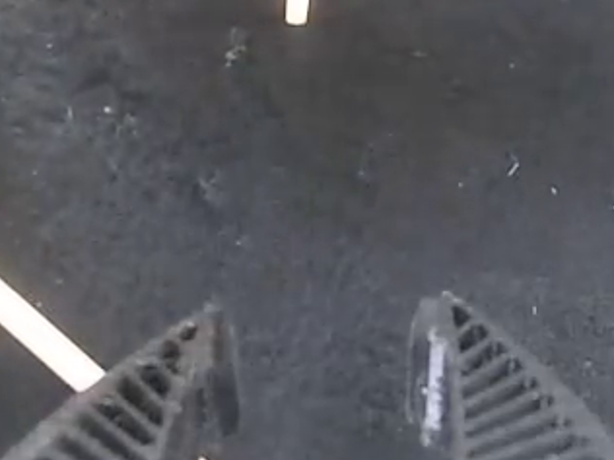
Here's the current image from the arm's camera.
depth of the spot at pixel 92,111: 10 centimetres
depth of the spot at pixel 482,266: 10 centimetres
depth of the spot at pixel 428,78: 11 centimetres
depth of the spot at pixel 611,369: 10 centimetres
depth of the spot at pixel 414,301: 10 centimetres
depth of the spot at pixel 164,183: 10 centimetres
